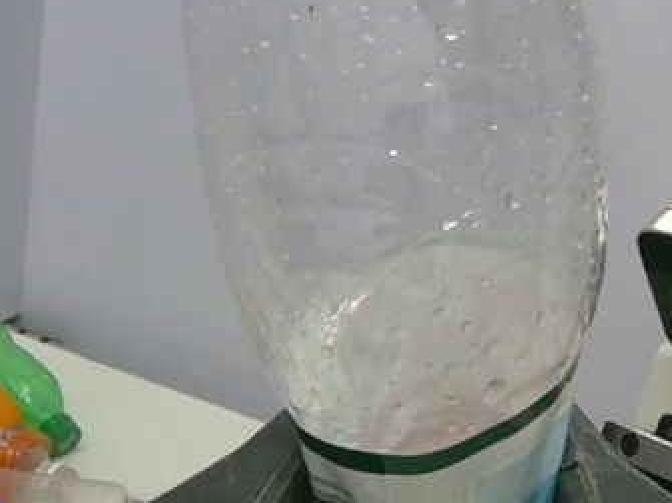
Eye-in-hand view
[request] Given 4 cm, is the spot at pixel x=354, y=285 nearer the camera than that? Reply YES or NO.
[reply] NO
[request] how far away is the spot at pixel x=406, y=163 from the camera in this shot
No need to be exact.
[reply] about 9 cm
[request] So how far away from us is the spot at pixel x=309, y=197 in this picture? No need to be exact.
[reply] about 9 cm
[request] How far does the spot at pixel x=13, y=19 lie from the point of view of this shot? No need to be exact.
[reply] about 89 cm
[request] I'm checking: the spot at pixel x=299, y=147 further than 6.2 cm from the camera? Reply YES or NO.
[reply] YES
